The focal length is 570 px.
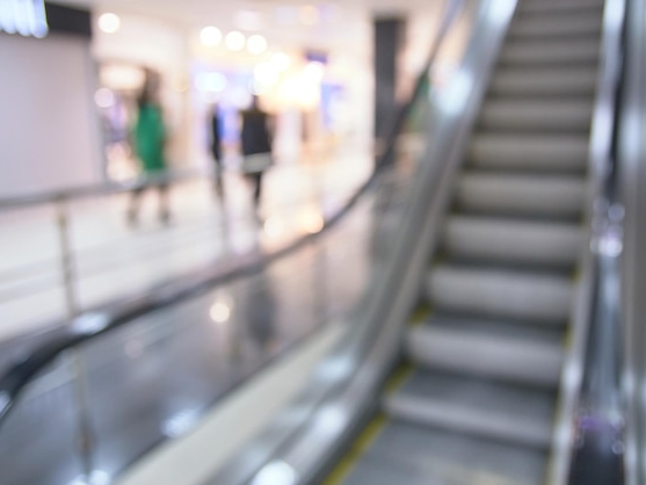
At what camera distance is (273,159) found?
4.62m

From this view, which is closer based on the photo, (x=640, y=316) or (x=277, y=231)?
(x=640, y=316)

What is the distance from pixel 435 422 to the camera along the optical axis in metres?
2.16

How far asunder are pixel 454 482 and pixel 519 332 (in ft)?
2.31

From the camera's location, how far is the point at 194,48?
549 centimetres

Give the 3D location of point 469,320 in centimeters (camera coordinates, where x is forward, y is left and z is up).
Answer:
(242, -62, -33)

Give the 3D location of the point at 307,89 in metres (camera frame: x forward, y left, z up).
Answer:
(12.08, 0.32, 3.24)

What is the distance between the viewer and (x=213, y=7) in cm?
485

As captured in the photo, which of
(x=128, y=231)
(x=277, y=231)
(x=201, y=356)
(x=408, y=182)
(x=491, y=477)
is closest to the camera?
(x=491, y=477)

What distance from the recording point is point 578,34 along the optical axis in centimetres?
371

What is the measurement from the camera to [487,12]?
11.7 feet

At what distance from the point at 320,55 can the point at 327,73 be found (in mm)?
2903

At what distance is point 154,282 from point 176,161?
274 cm

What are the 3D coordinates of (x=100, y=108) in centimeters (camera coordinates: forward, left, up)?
(327, 128, 77)

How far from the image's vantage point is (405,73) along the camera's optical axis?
9.77 meters

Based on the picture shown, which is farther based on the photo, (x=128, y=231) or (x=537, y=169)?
(x=128, y=231)

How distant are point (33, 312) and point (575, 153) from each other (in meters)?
3.55

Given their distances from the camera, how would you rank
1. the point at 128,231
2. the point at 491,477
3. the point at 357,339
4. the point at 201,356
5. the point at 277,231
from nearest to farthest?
the point at 491,477
the point at 357,339
the point at 201,356
the point at 128,231
the point at 277,231

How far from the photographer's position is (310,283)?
4929 millimetres

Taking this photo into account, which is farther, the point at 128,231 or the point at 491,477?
the point at 128,231

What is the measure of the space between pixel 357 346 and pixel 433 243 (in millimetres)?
687

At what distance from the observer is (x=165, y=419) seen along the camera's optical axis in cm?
274

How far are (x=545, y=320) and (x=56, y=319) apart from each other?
303 centimetres
